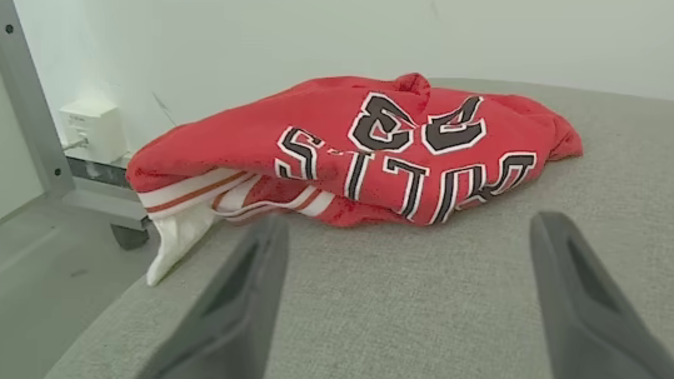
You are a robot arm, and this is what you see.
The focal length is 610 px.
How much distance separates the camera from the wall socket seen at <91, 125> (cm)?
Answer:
102.0 cm.
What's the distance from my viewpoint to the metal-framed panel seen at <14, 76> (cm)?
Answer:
87.1 cm.
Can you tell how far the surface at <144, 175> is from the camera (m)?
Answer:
0.351 m.
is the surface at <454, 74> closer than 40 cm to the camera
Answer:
No.
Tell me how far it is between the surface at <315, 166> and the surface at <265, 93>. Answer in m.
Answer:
0.576 m.
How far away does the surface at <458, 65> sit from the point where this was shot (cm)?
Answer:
73.7 cm.
